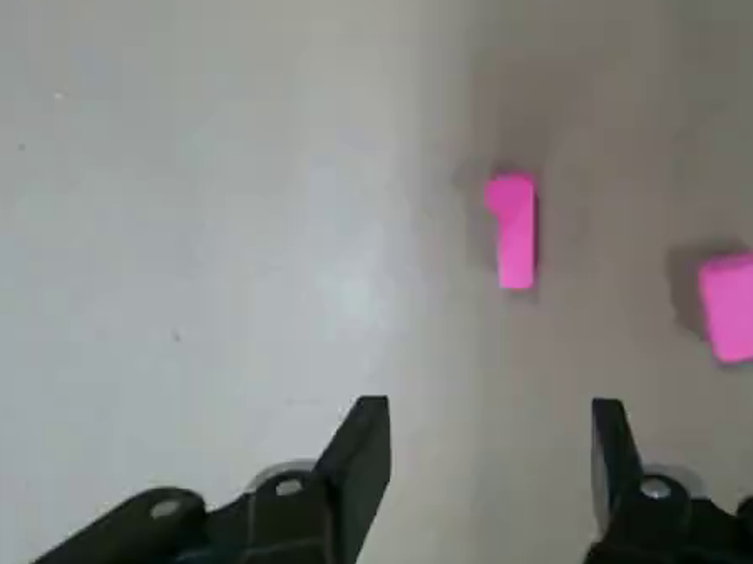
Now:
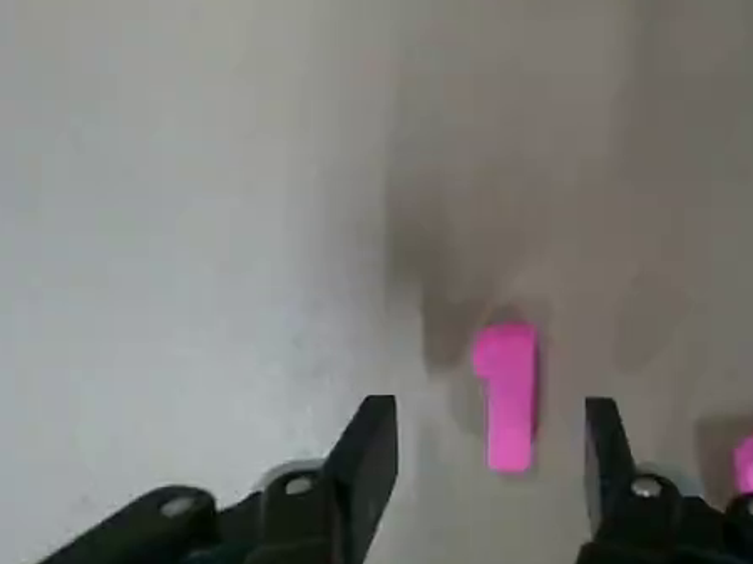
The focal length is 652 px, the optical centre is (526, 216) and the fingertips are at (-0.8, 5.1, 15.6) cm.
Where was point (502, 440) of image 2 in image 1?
[509, 262]
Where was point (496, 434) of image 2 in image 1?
[504, 257]
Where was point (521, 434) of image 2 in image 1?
[525, 258]
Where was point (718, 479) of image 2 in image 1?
[686, 298]
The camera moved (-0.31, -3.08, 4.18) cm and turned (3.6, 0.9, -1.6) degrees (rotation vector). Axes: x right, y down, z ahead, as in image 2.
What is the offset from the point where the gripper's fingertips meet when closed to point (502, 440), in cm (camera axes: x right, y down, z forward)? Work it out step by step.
Same point in image 1: (509, 262)
Lens distortion: small
Corrected for the turn = (509, 262) rotated by (-3.6, -0.9, 1.6) degrees = (497, 303)
Parallax in y = 303 − 440 = -137 px
Pixels from centre = 303 − 216 = 87 px
Depth = (focal length × move down − pixels from centre × move ahead) ÷ parallax = (652 × (-3.08) − 87 × 4.18) ÷ (-137) = (-2008.16 − 363.66) ÷ (-137) = -2371.82 ÷ (-137) = 17.3 cm
Right of the camera = (x − centre x) × depth ÷ focal length = (502 − 526) × 17.3 ÷ 652 = -0.6 cm
Down from the camera = (y − centre y) × depth ÷ focal length = (440 − 216) × 17.3 ÷ 652 = 5.9 cm
From the fingertips = (right, down, depth) − fingertips = (-0.6, 5.9, 17.3) − (-0.8, 5.1, 15.6) = (0.2, 0.8, 1.7) cm
Would closing now pinch that exact spot? no
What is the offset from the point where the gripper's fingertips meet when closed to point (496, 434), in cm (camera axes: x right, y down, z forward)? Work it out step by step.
Same point in image 1: (504, 257)
Lens distortion: small
Corrected for the turn = (504, 257) rotated by (-3.6, -0.9, 1.6) degrees = (492, 298)
Parallax in y = 298 − 434 = -136 px
Pixels from centre = 298 − 216 = 82 px
Depth = (focal length × move down − pixels from centre × move ahead) ÷ parallax = (652 × (-3.08) − 82 × 4.18) ÷ (-136) = (-2008.16 − 342.76) ÷ (-136) = -2350.92 ÷ (-136) = 17.3 cm
Right of the camera = (x − centre x) × depth ÷ focal length = (496 − 526) × 17.3 ÷ 652 = -0.8 cm
Down from the camera = (y − centre y) × depth ÷ focal length = (434 − 216) × 17.3 ÷ 652 = 5.8 cm
From the fingertips = (right, down, depth) − fingertips = (-0.8, 5.8, 17.3) − (-0.8, 5.1, 15.6) = (0.0, 0.7, 1.7) cm
Would closing now pinch that exact spot? no
